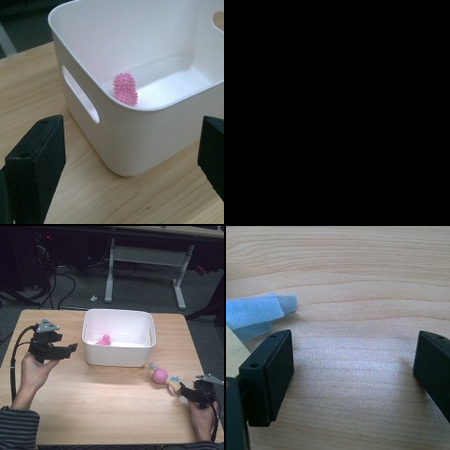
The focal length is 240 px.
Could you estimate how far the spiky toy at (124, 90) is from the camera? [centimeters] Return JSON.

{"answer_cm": 32.7}

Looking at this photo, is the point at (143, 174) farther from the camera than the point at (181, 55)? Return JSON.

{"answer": false}

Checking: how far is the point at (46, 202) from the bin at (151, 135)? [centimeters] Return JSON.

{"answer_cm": 15.3}

